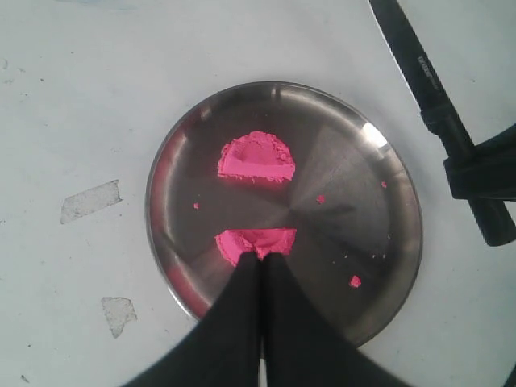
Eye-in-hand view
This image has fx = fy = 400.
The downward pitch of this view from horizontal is 67°.
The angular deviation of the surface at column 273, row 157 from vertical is 86°.
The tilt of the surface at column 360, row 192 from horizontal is 1°.
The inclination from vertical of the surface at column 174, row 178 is 71°.
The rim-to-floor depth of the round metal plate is 1.4cm.
